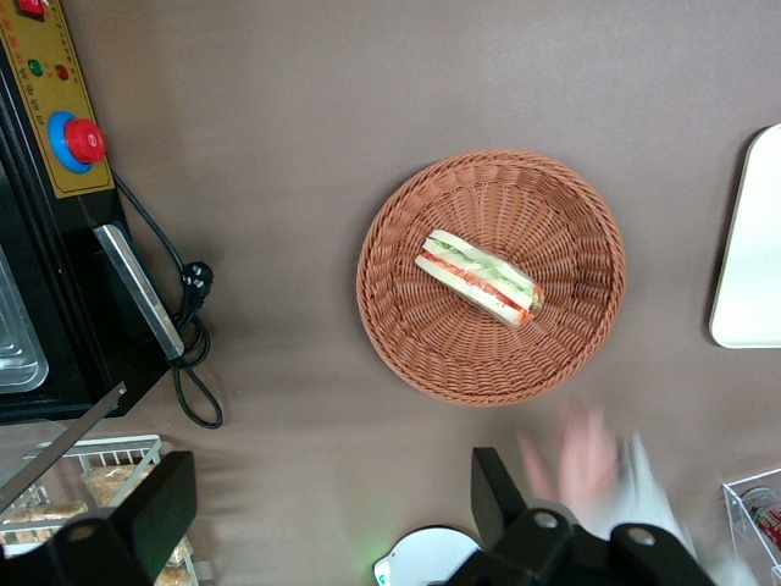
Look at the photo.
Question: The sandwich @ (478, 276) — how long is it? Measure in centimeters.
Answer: 14.3

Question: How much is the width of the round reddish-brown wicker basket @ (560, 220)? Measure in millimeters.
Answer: 293

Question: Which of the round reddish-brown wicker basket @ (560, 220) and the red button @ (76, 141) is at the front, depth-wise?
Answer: red button

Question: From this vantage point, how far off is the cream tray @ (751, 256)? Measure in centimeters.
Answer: 55.5

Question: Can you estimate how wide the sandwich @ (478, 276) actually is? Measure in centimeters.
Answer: 5.1

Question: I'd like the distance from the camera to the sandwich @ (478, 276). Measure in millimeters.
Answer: 481

